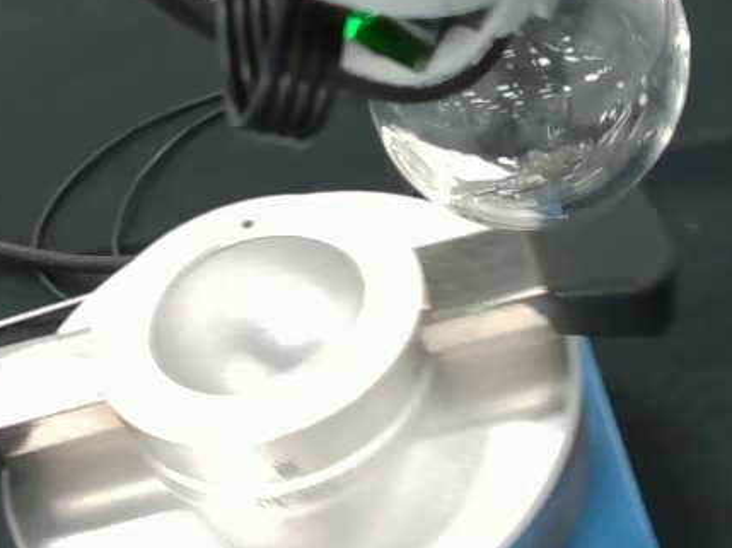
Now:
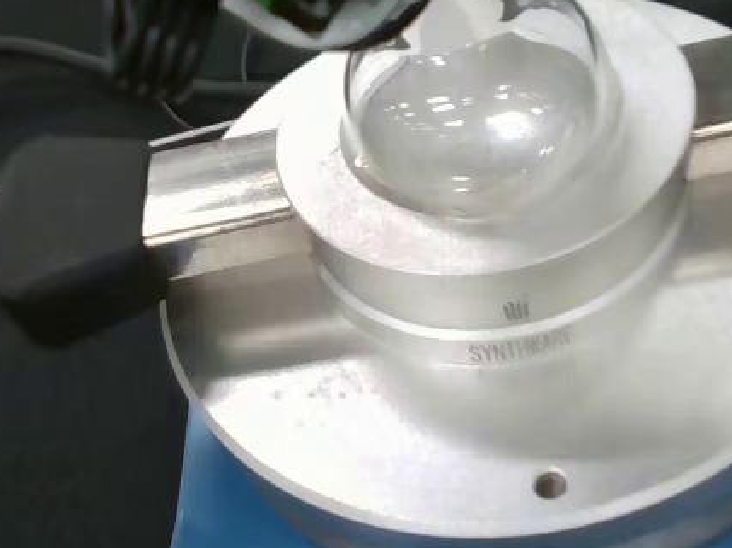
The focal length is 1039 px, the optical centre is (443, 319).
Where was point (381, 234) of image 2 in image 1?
[174, 413]
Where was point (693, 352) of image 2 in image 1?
[440, 493]
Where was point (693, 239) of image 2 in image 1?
[438, 401]
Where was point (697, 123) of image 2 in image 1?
[428, 307]
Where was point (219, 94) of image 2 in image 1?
[91, 267]
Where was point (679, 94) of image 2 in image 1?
[416, 287]
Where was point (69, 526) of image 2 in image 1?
out of view
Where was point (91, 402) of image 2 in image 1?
out of view
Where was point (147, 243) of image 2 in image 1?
out of view
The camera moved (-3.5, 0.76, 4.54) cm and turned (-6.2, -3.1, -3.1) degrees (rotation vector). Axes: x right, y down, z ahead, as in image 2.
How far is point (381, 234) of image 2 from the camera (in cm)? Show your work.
Match in image 1: (174, 413)
Lens distortion: small
With the camera's turn undone = (174, 413) rotated by (6.2, 3.1, 3.1) degrees = (232, 287)
Parallax in x = 232 - 381 = -149 px
Pixels from centre = 232 - 443 = -211 px
Depth = (focal length · move right - pixels from centre · move ahead) / parallax = (1039 · (-3.5) - (-211) · 4.54) / (-149) = (-3636.5 - (-957.94)) / (-149) = -2678.56 / (-149) = 18.0 cm
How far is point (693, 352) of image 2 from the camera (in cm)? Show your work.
Match in image 1: (440, 493)
Lens distortion: small
With the camera's turn undone = (440, 493) rotated by (6.2, 3.1, 3.1) degrees = (490, 380)
Parallax in x = 490 - 693 = -203 px
Pixels from centre = 490 - 443 = 47 px
Depth = (focal length · move right - pixels from centre · move ahead) / parallax = (1039 · (-3.5) - 47 · 4.54) / (-203) = (-3636.5 - 213.38) / (-203) = -3849.88 / (-203) = 19.0 cm
